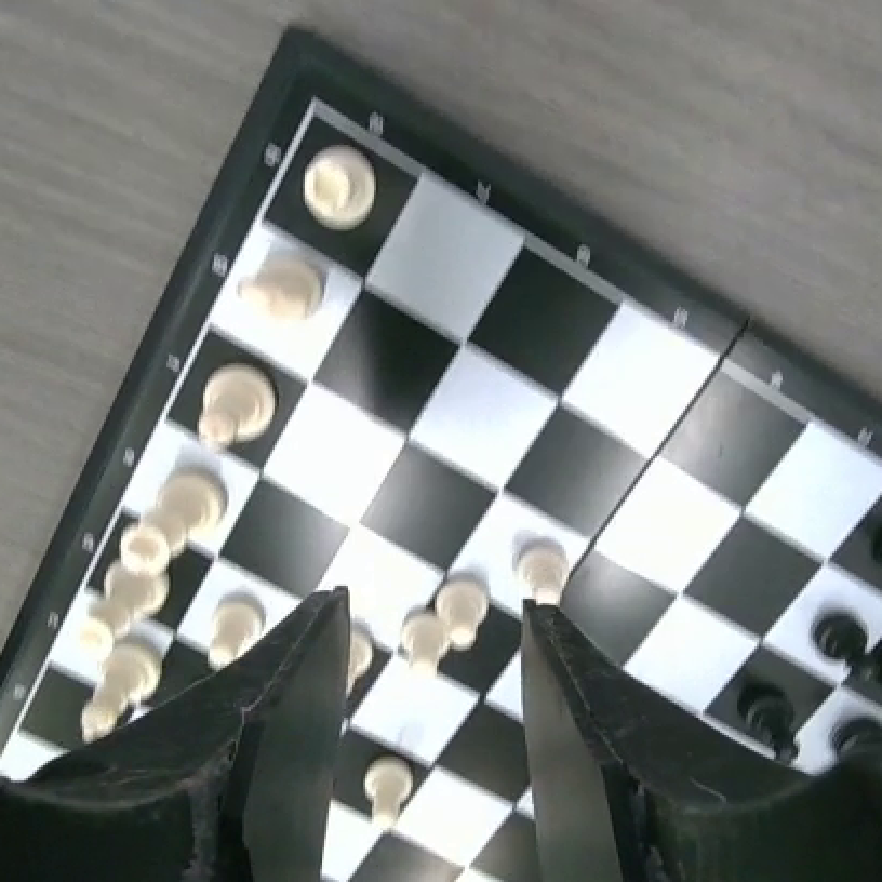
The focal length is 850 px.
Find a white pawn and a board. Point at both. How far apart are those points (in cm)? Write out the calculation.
White pawn: pixel (388, 783), depth ≈ 27.8 cm
Board: pixel (502, 379), depth ≈ 23.6 cm
Gap in the image plane ≈ 13.1 cm
Depth gap = 27.8 - 23.6 = 4.2 cm
Total distance = sqrt(gap in the image plane^2 + depth gap^2) = sqrt(13.1^2 + 4.2^2) = 13.8 cm
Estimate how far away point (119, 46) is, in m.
0.22
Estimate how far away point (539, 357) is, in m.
0.23
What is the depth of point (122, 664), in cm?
26.6
